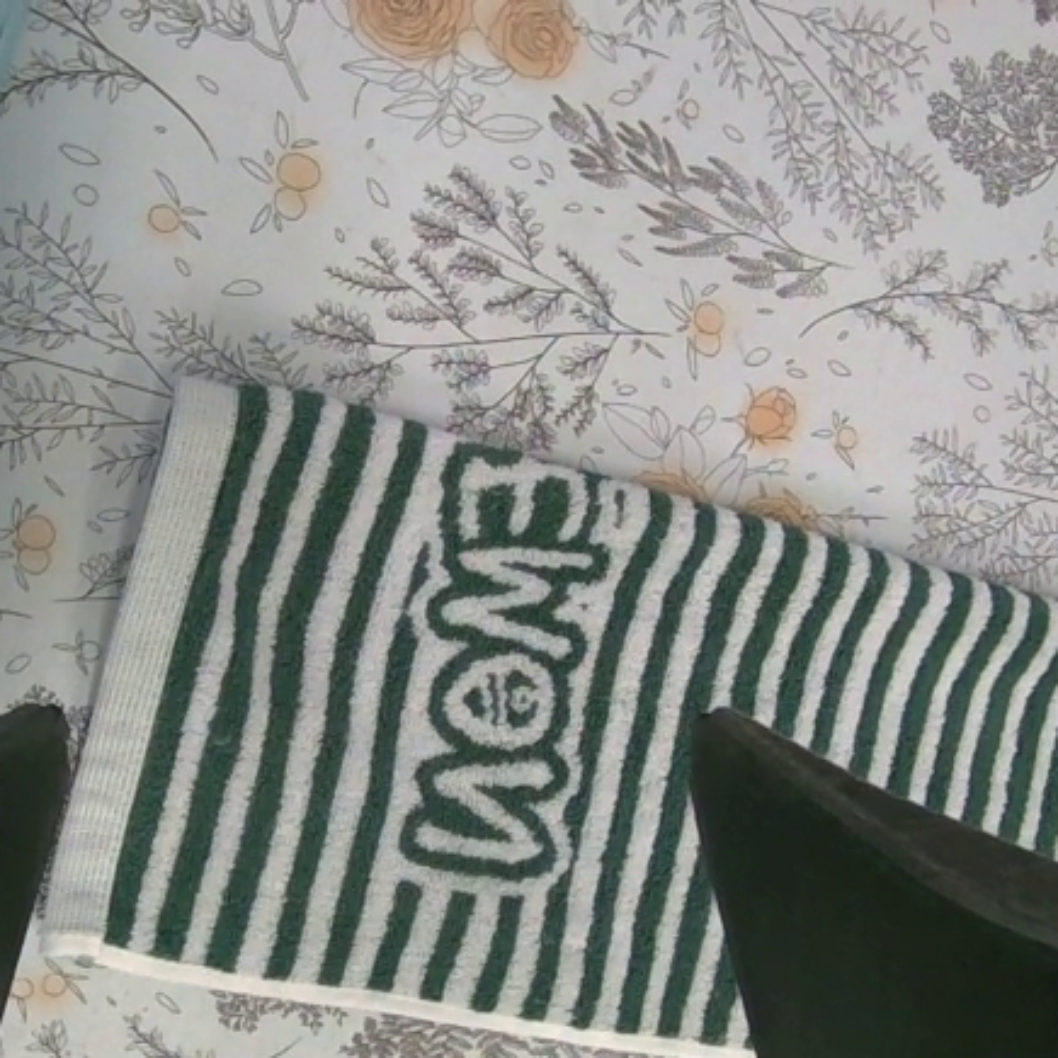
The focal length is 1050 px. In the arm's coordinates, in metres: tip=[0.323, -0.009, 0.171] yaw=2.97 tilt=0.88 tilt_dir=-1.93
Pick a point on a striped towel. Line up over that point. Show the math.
Striped towel: at (438, 632)
Where the gripper would land: (264, 653)
Gap right in the picture ≈ 0.052 m
Gap up in the picture ≈ 0.006 m
Picture right, in the arm's axes = (cos(yaw), sin(yaw)) = (cos(2.97), sin(2.97)) = (-0.985, 0.171)
Picture up, in the arm's axes = (-sin(yaw), cos(yaw)) = (-0.171, -0.985)
Move = gap right × picture right + gap up × picture up = 0.052 × (-0.985, 0.171) + 0.006 × (-0.171, -0.985) = (-0.052, 0.003) m
Target = tip + move = (0.323, -0.009) + (-0.052, 0.003) = (0.271, -0.006) m
Distance to move = √((-0.052)² + 0.003²) = 0.052 m
Lined up before moving (within 0.02 m)? 0.052 ≥ 0.02, so no
